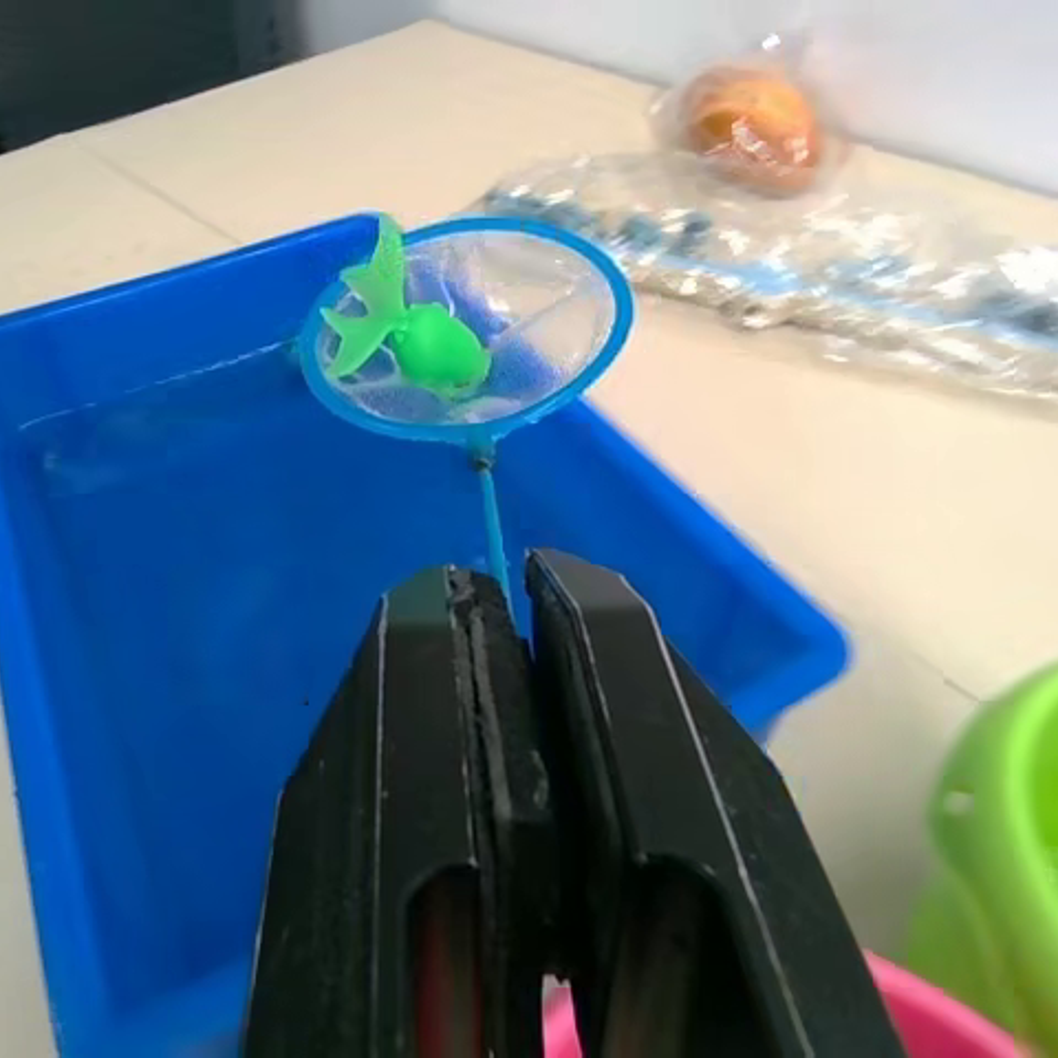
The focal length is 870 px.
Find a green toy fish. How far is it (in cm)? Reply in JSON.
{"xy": [441, 358], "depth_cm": 18.4}
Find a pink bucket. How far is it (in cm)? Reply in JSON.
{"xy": [937, 1026], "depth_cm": 14.5}
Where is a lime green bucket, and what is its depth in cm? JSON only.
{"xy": [1034, 924], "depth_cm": 15.2}
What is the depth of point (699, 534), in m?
0.24
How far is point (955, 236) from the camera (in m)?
0.46
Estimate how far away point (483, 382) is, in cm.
18.2
